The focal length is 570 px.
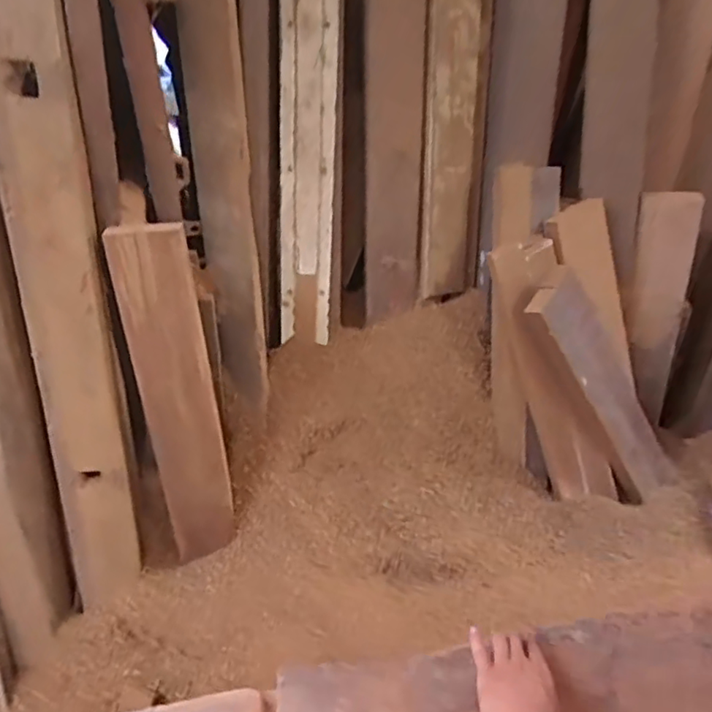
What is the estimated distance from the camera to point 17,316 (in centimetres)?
98.3

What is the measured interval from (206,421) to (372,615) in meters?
0.514

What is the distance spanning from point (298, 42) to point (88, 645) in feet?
4.187

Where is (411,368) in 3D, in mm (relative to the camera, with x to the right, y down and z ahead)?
(124, 27, 1272)

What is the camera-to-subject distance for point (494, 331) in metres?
1.282

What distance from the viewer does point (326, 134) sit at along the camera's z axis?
1095 mm

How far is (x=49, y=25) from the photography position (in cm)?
79.3

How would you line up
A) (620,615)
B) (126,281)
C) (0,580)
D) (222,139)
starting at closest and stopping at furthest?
(620,615), (126,281), (222,139), (0,580)

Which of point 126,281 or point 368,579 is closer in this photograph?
point 126,281

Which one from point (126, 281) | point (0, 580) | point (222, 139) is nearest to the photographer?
point (126, 281)

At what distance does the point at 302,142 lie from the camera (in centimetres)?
109.0

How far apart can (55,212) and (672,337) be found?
4.252 ft

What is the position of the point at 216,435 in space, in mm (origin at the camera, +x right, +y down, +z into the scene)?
(-270, 154, 1112)

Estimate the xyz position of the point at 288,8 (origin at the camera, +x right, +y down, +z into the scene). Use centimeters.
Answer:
(-11.8, -60.8, 100.4)

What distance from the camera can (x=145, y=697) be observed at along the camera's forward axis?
3.843ft

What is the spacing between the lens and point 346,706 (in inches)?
27.02

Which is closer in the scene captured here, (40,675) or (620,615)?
(620,615)

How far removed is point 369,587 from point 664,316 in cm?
91.6

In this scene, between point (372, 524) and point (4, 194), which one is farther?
point (372, 524)

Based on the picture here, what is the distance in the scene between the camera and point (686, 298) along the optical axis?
4.385 ft

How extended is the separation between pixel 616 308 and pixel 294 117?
2.487ft

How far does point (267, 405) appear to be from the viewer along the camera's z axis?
48.75 inches

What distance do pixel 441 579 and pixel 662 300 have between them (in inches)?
31.60
